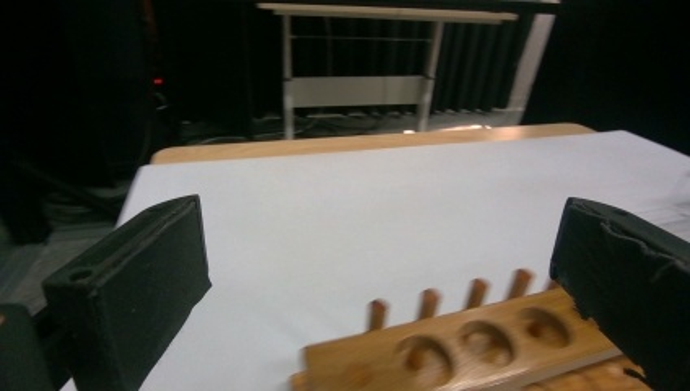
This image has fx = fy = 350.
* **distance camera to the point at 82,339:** 0.06 m
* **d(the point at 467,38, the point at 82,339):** 2.59 m
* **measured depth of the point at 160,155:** 0.50 m
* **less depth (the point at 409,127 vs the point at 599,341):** the point at 599,341
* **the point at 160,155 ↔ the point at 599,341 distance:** 0.52 m
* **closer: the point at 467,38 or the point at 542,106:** the point at 542,106
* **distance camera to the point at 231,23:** 1.49 m
